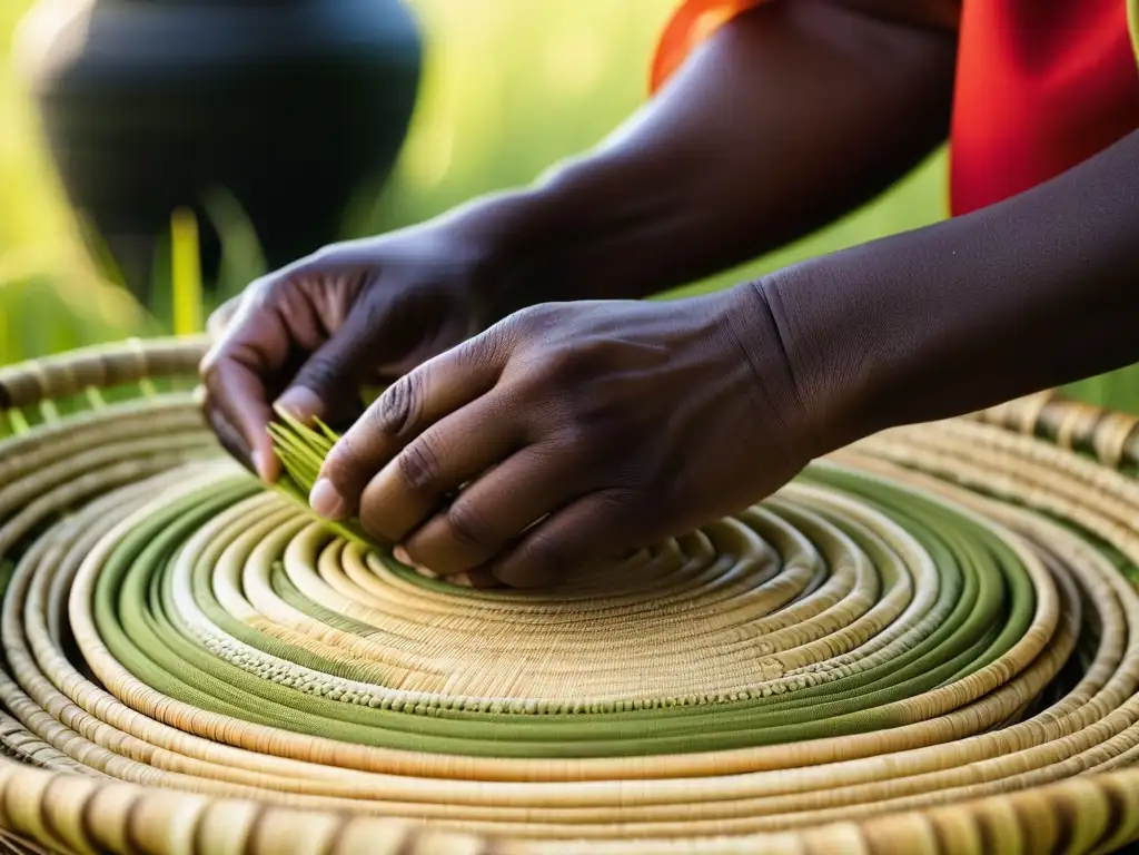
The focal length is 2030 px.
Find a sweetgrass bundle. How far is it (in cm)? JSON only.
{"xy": [307, 465], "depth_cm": 62.6}
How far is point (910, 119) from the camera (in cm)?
79.0
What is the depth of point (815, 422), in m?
0.57
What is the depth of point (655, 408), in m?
0.56
